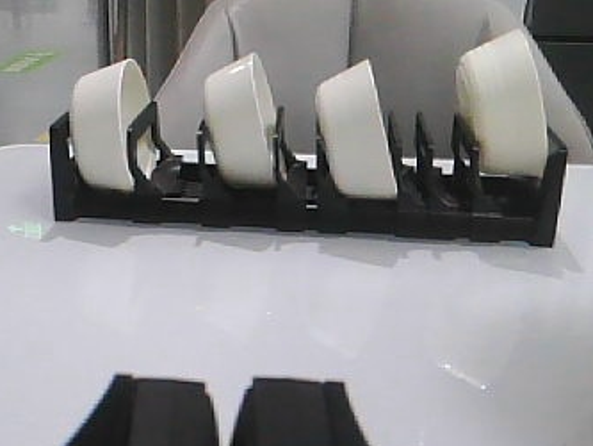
**Question:** Which sits in front relative to the camera, the spot at <95, 350> or the spot at <442, 56>? Answer in JSON.
**Answer:** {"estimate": "spot at <95, 350>"}

**Question:** Which one is deeper in the image, the spot at <462, 154> or the spot at <503, 414>? Answer in JSON.
**Answer:** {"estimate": "spot at <462, 154>"}

**Question:** Checking: how far is the spot at <246, 66> from my camera right now, in centimetres? Roughly is fine. Answer in JSON.
**Answer:** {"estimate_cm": 72}

**Question:** How far is the spot at <95, 350> located from the spot at <442, 56>, in centimetres? Roughly is fine. Answer in JSON.
**Answer:** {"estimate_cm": 64}

